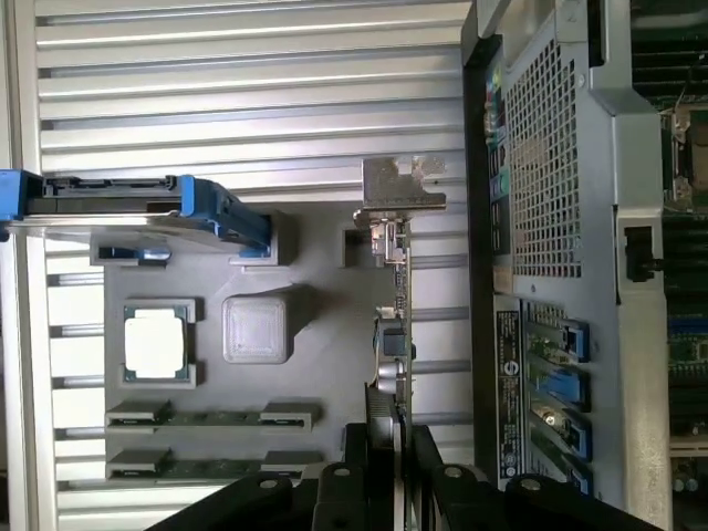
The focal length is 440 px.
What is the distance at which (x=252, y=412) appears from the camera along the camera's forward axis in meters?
0.32

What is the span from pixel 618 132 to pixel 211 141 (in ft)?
0.90

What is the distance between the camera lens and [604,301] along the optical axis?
0.16 meters

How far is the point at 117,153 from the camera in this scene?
1.088 feet

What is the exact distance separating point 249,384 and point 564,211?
0.784 feet

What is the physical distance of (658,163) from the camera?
0.499ft

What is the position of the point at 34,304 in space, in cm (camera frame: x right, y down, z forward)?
(-24.6, 2.6, 33.3)

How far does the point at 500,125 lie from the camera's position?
0.910 feet

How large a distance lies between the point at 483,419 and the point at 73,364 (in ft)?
1.02

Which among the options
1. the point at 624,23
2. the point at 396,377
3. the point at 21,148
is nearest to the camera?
the point at 396,377

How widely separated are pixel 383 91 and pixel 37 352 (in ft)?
1.09

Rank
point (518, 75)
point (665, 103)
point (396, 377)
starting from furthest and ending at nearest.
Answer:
point (665, 103) → point (518, 75) → point (396, 377)

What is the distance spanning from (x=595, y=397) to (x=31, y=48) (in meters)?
0.44

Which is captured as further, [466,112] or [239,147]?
[239,147]

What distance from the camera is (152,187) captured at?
0.17m

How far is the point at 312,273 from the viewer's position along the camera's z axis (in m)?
0.32

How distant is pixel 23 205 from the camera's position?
0.559 feet

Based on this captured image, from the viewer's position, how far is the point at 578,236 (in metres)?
0.18

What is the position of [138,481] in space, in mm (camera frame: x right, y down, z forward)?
(-146, 144, 293)

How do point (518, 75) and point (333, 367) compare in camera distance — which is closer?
point (518, 75)

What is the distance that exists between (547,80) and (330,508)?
0.21 m

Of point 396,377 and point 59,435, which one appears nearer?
point 396,377

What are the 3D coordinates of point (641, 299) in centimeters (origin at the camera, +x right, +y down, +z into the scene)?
(10.2, 1.0, 15.3)
